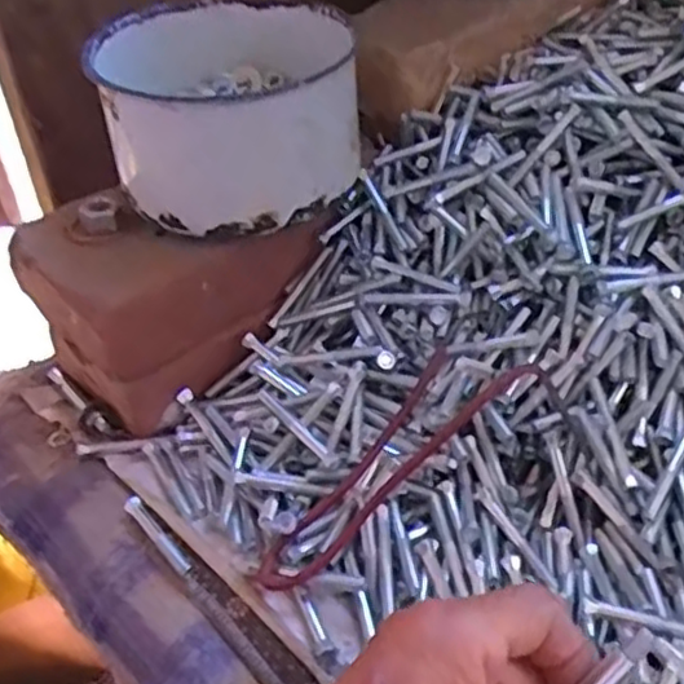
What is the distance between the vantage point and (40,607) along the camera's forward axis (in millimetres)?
717

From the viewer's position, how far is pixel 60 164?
600 millimetres

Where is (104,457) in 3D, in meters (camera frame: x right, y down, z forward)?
(-0.131, 0.063, 0.449)

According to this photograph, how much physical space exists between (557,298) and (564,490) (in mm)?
103

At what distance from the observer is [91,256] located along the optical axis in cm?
44.9

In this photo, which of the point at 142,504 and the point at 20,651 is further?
the point at 20,651

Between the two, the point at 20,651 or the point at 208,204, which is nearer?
the point at 208,204

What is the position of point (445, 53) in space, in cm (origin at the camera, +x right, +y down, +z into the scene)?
(6.4, -17.9, 50.9)

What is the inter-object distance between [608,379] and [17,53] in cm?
41.3

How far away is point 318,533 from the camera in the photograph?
1.254ft

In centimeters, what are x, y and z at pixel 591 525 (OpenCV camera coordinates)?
(12.2, 9.0, 39.6)

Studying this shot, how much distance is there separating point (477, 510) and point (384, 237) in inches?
6.68

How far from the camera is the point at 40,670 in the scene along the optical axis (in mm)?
753

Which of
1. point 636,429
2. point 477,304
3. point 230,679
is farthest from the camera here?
point 477,304

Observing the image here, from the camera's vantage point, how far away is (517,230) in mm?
437

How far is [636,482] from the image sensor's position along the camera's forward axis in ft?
1.244

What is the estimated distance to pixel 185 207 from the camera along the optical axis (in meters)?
0.434

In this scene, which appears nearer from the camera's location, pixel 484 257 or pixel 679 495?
pixel 679 495

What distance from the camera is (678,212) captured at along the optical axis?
44.3 cm

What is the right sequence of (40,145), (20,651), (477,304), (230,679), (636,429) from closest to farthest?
(230,679)
(636,429)
(477,304)
(40,145)
(20,651)

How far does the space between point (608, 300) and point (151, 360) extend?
24.5cm

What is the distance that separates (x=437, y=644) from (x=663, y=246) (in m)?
0.278

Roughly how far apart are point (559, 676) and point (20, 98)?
469mm
